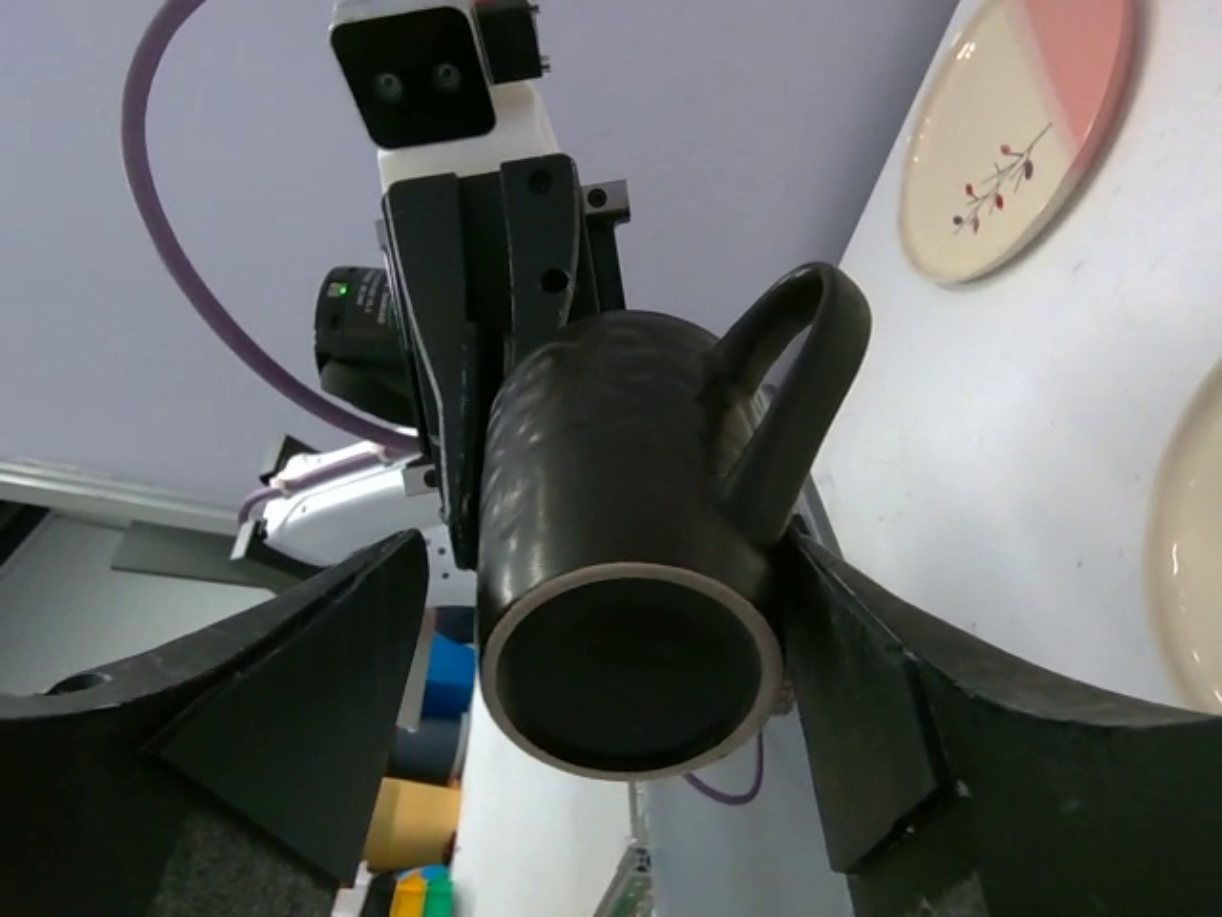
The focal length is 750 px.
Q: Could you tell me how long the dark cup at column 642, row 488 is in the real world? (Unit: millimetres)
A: 95
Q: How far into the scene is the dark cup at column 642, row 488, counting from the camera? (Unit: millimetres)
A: 124
